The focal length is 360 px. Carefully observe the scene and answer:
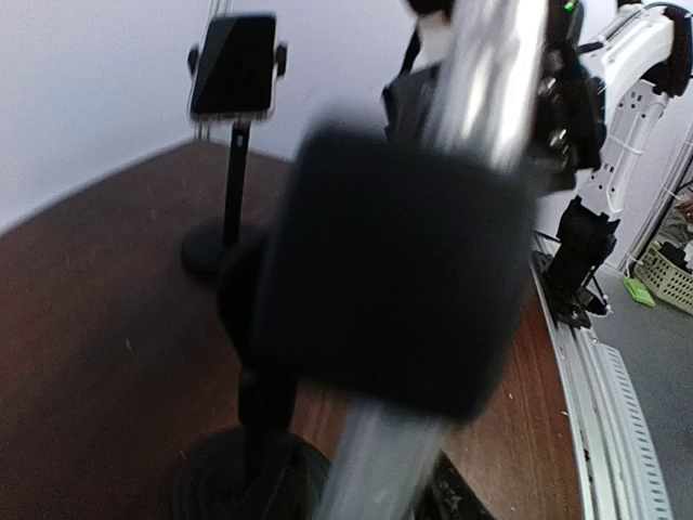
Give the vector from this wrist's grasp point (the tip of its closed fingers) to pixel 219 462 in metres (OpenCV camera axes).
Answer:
(-0.090, 0.071, 0.111)

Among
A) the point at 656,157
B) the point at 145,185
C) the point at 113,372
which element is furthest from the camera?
the point at 656,157

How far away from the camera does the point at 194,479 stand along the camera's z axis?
19.1cm

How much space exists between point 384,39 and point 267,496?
2.333 ft

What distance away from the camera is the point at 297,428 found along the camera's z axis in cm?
24.8

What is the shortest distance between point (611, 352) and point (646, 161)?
0.44 meters

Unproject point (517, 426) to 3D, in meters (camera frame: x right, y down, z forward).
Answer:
(0.147, 0.142, 0.291)

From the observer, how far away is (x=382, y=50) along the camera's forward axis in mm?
598

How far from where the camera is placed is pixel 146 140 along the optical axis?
1.931 ft

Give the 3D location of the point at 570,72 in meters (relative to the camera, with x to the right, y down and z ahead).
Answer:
(0.097, -0.090, 0.129)

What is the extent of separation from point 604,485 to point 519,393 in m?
0.13

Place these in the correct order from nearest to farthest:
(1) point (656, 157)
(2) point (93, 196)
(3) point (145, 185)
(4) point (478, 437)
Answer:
1. (4) point (478, 437)
2. (2) point (93, 196)
3. (3) point (145, 185)
4. (1) point (656, 157)

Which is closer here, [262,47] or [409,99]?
[409,99]

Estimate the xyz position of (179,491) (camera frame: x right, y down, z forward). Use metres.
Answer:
(-0.112, 0.139, 0.183)

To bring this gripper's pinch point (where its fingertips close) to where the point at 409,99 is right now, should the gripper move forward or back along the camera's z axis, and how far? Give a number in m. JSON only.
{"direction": "forward", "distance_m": 0.033}

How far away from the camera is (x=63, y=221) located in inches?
14.45

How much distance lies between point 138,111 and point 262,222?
0.35m

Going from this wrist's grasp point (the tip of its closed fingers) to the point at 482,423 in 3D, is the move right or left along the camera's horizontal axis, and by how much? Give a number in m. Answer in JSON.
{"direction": "right", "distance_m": 0.110}

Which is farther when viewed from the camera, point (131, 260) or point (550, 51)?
point (131, 260)

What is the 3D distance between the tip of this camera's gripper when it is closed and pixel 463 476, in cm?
20.0

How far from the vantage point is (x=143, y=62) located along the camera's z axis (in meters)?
0.49

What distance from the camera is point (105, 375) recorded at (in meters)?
0.23

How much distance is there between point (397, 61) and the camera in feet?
1.98

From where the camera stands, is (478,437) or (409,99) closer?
(409,99)

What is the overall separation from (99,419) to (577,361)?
1.626 feet

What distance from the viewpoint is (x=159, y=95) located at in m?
0.57

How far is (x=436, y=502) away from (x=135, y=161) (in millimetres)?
686
